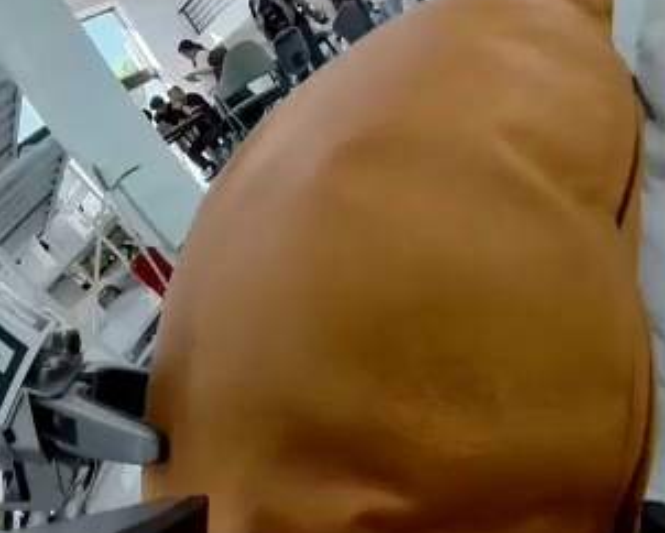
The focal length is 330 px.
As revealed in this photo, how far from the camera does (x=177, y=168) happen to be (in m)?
1.333

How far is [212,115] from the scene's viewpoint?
12.033 feet

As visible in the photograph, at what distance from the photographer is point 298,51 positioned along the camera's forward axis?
3.014 metres

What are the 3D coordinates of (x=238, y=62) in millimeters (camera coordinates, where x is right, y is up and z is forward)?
(-669, 1387, 2229)

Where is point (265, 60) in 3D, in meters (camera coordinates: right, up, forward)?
(-0.515, 1.463, 2.333)

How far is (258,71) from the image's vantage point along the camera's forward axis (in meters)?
2.322

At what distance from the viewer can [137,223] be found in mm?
1230

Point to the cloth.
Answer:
(423, 448)

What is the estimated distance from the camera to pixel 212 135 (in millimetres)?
3501

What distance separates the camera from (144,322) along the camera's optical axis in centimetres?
146.6

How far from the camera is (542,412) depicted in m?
0.070
